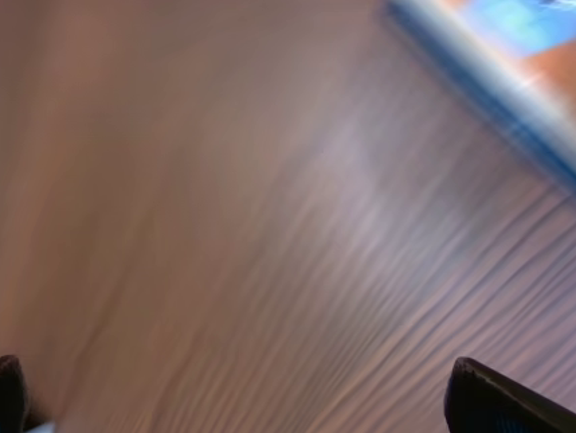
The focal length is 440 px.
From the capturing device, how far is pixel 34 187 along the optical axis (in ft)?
1.26

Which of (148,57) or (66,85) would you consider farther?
(66,85)

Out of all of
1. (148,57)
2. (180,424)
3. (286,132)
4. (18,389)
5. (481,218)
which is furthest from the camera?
(180,424)

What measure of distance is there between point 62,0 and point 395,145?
28.1 centimetres

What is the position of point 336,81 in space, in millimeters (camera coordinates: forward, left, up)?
(272, -29, 82)

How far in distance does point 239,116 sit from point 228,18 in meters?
0.06

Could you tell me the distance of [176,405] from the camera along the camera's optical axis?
1.235 feet

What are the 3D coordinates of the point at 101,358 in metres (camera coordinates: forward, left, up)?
(0.399, 0.180, -0.137)

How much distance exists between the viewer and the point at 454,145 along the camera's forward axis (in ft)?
0.85

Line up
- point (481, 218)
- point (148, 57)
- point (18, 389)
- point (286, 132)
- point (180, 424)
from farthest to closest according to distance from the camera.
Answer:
point (180, 424) → point (148, 57) → point (286, 132) → point (481, 218) → point (18, 389)

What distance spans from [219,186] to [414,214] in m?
0.13

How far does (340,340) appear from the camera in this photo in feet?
1.01

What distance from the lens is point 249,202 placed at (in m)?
0.31

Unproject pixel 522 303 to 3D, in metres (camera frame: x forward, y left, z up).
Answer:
(0.265, -0.133, -0.049)

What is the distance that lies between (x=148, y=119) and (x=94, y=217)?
0.347 feet

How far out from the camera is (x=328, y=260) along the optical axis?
298 mm

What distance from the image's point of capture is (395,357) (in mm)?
298

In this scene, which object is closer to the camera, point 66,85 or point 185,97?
point 185,97

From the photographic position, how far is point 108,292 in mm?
377

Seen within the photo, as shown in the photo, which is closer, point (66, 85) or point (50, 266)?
point (66, 85)

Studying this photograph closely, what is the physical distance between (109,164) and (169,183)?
61 millimetres

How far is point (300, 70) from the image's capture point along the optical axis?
0.912 feet

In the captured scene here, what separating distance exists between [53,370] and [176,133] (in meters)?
0.30
